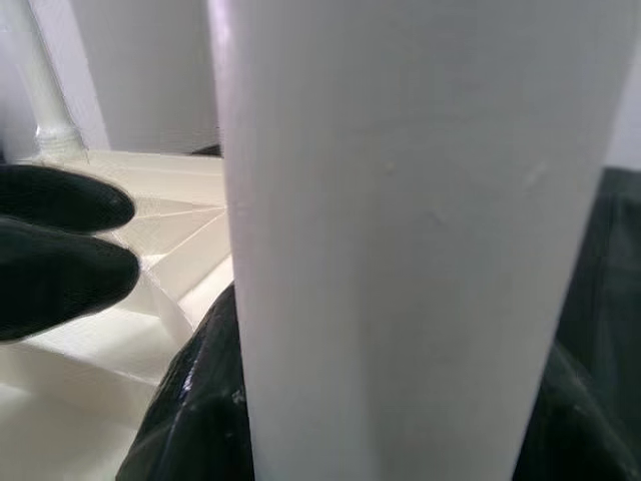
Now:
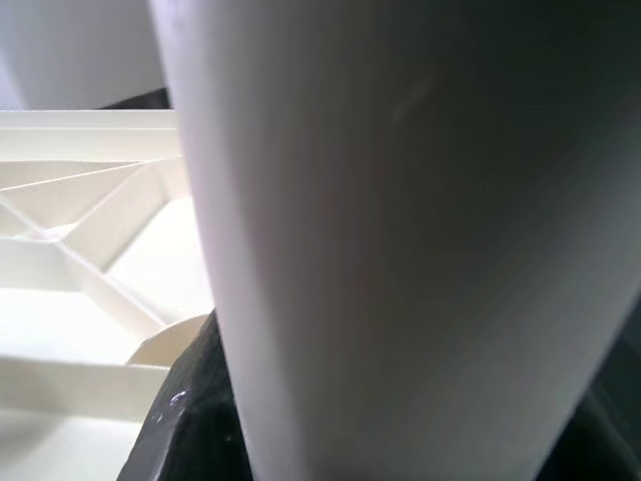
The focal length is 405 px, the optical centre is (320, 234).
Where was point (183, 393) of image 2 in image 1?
on the gripper
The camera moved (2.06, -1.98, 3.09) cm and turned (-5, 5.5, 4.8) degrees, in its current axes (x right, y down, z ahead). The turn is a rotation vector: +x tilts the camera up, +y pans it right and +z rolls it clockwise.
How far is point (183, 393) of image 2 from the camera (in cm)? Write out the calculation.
Match in image 1: it moves with the camera, so can't triangulate
Depth by eye ~ 6.1 cm
